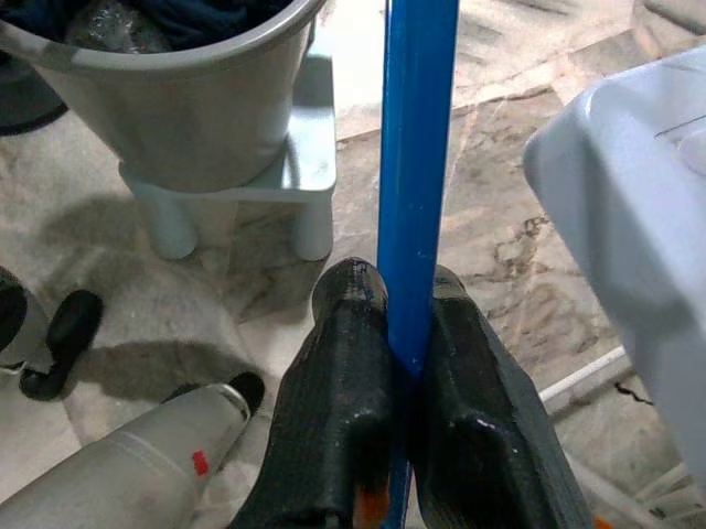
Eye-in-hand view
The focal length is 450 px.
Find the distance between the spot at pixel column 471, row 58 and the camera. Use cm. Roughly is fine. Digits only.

106

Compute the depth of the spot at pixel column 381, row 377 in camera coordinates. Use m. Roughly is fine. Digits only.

0.06

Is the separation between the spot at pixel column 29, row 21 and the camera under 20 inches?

Yes.

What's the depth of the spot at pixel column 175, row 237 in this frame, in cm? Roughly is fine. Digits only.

75

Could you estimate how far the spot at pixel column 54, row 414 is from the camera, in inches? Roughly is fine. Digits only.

29

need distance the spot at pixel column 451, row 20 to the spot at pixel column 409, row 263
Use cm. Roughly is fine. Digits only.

3

